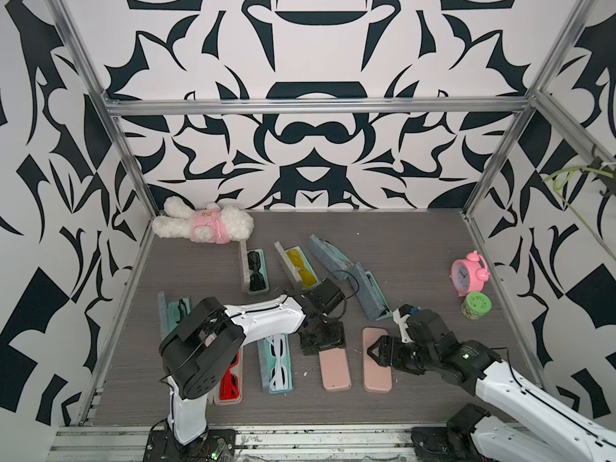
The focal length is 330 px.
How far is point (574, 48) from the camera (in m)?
0.811
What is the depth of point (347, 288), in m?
1.021
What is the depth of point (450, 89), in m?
0.931
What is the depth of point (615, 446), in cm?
43.1
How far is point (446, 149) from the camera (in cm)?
108.1
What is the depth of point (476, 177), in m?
1.150
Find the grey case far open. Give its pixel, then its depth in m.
(341, 266), 0.981 m
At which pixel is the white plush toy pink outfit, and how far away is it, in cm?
(220, 225), 106.9 cm
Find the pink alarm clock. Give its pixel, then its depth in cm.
(468, 275), 94.5 cm
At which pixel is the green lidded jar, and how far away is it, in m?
(476, 305), 0.938 m
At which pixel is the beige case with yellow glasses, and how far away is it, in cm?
(299, 270), 104.7 cm
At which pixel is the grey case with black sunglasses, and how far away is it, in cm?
(259, 280), 105.5 cm
